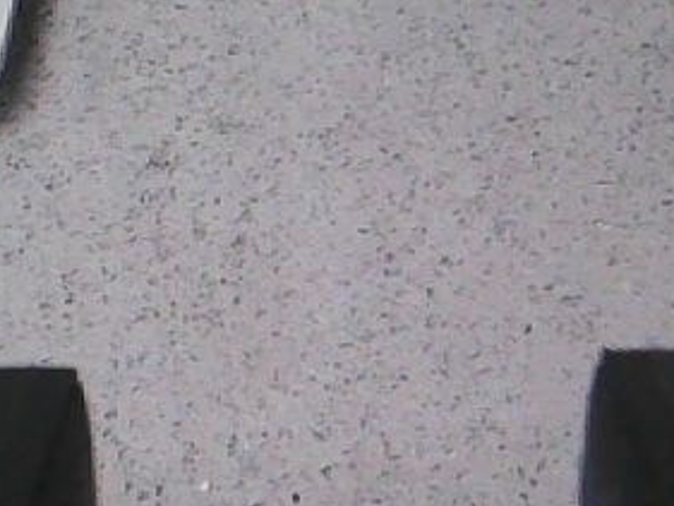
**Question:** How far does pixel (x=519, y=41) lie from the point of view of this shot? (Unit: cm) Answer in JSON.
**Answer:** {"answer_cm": 36.4}

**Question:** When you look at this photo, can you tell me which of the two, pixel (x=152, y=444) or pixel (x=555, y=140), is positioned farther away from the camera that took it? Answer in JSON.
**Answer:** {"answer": "pixel (x=555, y=140)"}

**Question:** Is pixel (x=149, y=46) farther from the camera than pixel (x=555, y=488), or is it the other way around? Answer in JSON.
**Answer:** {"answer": "pixel (x=149, y=46)"}

